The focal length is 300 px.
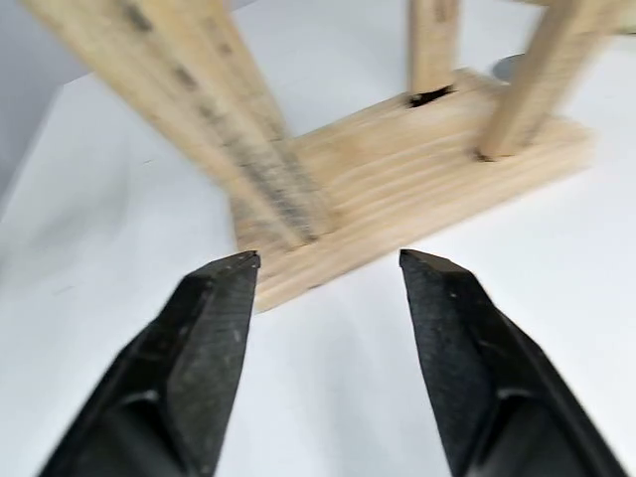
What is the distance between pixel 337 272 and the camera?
19.6cm

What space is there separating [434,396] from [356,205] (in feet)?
0.501

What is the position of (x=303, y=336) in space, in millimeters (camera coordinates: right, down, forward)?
(-11, 51, 179)

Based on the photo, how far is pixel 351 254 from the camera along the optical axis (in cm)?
19.4

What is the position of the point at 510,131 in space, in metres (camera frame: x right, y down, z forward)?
(0.114, -0.072, 0.184)

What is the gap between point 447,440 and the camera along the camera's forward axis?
0.068 metres

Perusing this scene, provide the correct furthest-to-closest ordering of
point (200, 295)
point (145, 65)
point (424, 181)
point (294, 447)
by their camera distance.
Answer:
point (424, 181) → point (294, 447) → point (145, 65) → point (200, 295)

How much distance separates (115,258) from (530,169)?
329mm

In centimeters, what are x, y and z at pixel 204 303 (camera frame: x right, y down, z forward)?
(-2.5, 1.1, 6.4)

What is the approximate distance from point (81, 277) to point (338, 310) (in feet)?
0.757

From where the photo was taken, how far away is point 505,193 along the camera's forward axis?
199mm

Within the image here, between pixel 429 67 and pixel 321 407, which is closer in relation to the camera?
pixel 321 407

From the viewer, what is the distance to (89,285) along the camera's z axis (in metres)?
0.252

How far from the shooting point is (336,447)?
0.464 feet

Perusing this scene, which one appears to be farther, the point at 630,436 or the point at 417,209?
the point at 417,209

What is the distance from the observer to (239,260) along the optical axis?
0.092 metres

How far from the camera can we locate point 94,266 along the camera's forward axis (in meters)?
0.264

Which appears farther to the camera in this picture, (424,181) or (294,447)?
(424,181)

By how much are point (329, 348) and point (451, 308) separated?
0.117 m

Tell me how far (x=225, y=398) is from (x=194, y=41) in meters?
0.106

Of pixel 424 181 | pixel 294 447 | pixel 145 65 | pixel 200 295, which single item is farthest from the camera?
pixel 424 181

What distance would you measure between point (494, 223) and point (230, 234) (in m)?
0.193

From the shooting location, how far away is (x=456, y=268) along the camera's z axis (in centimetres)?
7.7
